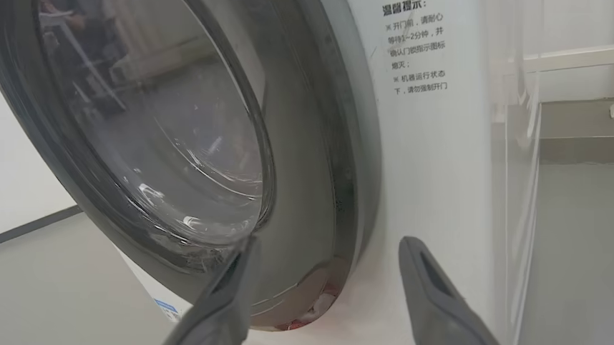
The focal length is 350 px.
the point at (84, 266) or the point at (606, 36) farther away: The point at (84, 266)
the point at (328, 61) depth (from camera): 20.3 cm
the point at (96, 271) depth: 118.5 cm
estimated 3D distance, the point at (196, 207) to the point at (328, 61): 32.1 cm
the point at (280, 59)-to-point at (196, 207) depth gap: 25.2 cm
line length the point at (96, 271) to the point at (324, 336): 109.0 cm
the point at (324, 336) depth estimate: 40.0 cm
